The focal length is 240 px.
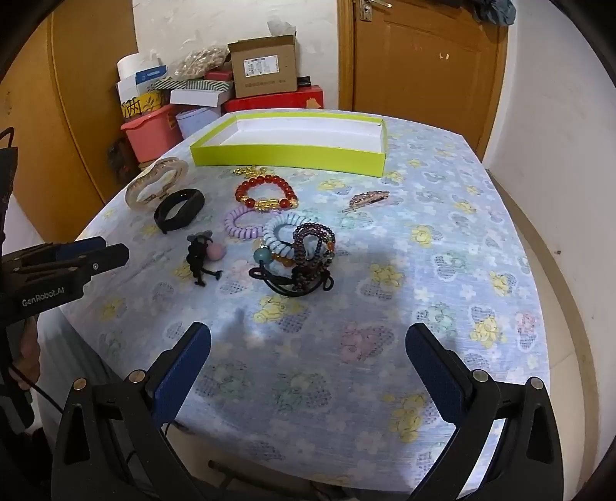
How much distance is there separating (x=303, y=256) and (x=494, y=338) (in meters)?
0.17

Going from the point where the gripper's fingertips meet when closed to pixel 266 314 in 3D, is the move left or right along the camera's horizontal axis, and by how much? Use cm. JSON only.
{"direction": "left", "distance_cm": 2.9}

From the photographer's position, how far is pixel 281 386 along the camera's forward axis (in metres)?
0.13

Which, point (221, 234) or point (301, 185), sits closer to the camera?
point (221, 234)

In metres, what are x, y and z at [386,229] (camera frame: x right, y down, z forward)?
(0.074, -0.027, 0.209)

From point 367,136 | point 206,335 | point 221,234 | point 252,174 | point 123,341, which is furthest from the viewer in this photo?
point 367,136

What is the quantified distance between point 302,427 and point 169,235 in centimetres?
21.6

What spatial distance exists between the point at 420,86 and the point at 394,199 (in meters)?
1.03

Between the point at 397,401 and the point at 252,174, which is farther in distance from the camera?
the point at 252,174

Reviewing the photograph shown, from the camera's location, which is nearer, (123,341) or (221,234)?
(123,341)

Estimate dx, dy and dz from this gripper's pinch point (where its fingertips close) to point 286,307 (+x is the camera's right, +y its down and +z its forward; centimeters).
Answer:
(-1.5, -0.2, 3.4)

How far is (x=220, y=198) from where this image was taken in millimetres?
254

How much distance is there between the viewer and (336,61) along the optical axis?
76.4cm

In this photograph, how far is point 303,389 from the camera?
12.6 centimetres

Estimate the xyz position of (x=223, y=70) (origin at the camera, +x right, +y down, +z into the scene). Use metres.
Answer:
(-0.321, -0.727, 0.658)

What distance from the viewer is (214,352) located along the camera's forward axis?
0.14 m

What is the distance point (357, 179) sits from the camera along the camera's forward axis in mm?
266

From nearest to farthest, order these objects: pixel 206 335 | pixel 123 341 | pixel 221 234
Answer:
pixel 206 335
pixel 123 341
pixel 221 234

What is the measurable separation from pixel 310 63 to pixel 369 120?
0.76 meters

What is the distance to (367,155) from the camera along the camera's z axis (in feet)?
0.81

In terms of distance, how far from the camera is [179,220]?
216 mm

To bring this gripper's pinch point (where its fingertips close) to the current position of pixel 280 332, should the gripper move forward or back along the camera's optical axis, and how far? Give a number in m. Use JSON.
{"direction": "forward", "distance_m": 0.022}

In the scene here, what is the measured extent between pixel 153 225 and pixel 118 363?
0.533 feet

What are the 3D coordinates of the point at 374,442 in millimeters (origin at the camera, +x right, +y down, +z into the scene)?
(39, 105, 101)

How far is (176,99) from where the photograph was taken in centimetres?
64.1

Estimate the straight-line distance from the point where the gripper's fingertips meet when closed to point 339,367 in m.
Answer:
0.04

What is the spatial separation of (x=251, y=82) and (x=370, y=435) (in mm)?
1021
